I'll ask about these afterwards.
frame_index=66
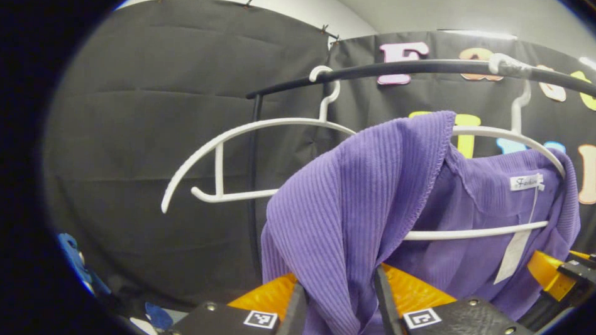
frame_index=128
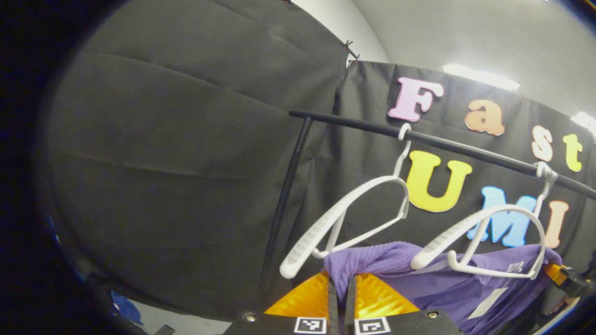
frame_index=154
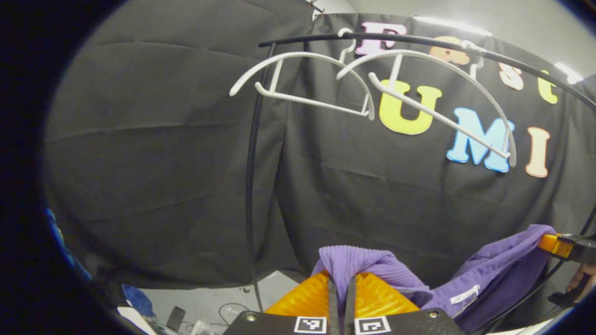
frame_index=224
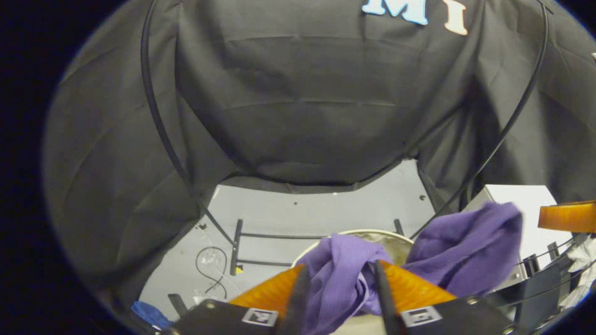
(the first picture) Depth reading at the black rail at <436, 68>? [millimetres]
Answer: Approximately 161 millimeters.
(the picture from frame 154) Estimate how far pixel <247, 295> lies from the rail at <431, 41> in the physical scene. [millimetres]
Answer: I'd say 1500 millimeters.
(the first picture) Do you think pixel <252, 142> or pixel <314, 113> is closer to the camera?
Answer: Pretty sure it's pixel <252, 142>.
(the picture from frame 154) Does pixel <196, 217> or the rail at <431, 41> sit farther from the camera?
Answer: My answer is pixel <196, 217>.
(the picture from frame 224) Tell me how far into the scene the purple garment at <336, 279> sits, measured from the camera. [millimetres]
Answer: About 115 millimeters from the camera.
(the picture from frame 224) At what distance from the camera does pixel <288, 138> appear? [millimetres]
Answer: It's 1059 millimeters away.
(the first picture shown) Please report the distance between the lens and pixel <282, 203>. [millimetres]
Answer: About 119 millimeters.
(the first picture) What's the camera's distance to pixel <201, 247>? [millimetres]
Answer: The depth is 816 millimeters.
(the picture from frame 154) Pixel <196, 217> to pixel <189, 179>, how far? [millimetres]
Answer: It comes to 218 millimeters.
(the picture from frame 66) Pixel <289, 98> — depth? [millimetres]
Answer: About 1062 millimeters.
